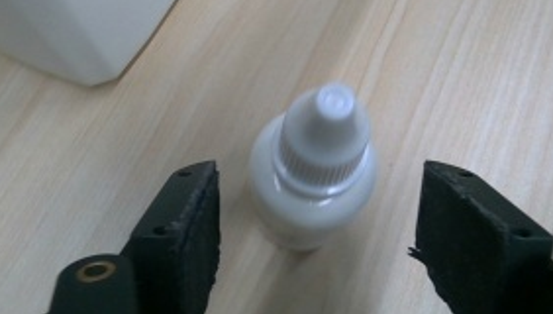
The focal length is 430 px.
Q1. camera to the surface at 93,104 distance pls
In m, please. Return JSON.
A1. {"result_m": 0.158}

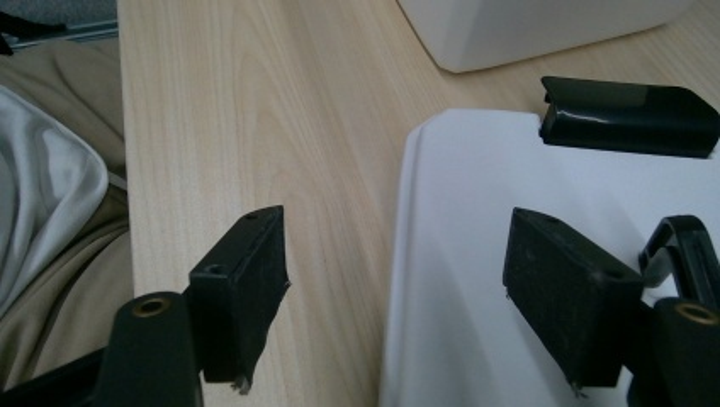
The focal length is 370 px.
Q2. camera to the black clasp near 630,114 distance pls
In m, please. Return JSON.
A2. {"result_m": 0.150}

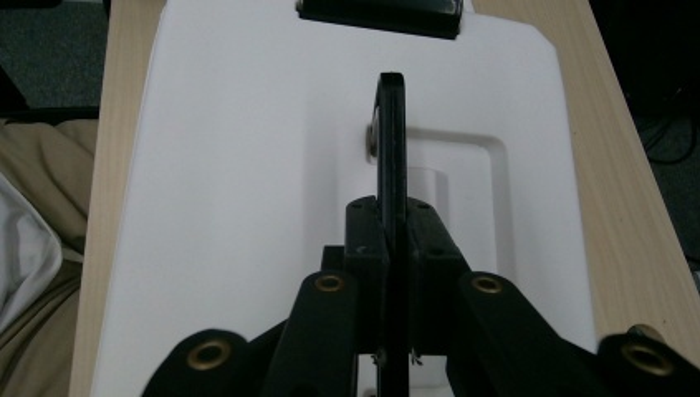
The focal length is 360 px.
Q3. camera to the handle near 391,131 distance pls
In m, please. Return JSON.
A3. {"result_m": 0.097}

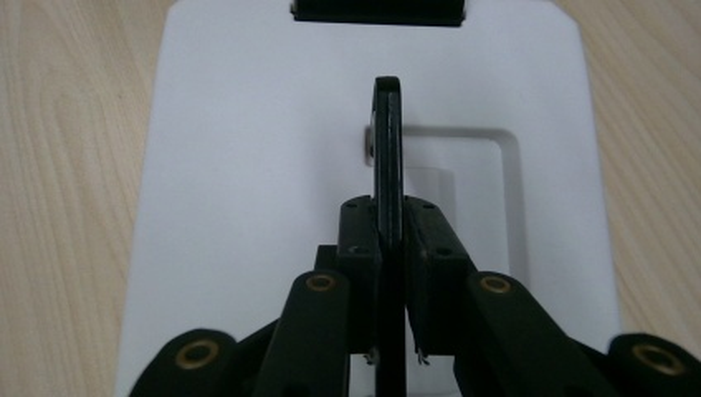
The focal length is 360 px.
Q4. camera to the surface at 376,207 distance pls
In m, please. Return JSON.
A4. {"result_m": 0.095}

